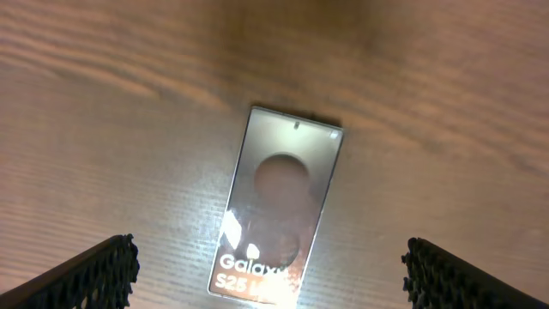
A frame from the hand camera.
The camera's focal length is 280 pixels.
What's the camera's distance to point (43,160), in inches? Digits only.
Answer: 8.7
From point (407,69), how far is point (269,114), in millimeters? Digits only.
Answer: 117
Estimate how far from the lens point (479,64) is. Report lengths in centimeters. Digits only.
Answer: 22.4
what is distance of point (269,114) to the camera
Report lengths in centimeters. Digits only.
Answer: 21.5
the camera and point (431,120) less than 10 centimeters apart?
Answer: no
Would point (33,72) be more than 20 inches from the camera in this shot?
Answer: no
